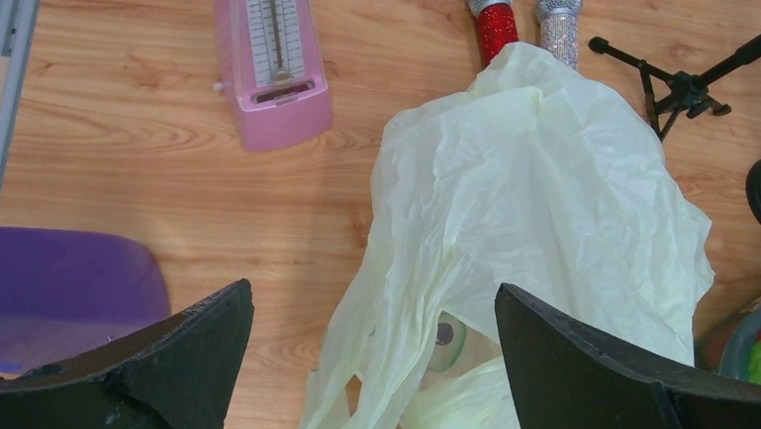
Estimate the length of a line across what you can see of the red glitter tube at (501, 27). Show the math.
True size ≈ 4.1 cm
Opposite edges: (478, 33), (516, 24)
Size in pixels = √((516 − 478)² + (33 − 24)²) = 39 px
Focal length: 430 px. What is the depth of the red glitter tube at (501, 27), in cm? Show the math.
Distance = focal length × true size / size in pixels = 430 × 4.1 / 39 = 45.2 cm
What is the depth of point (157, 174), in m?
0.403
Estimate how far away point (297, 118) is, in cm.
39.3
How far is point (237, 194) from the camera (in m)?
0.412
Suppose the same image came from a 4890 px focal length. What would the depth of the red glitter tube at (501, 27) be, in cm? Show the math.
Distance = focal length × true size / size in pixels = 4890 × 4.1 / 39 = 514.1 cm
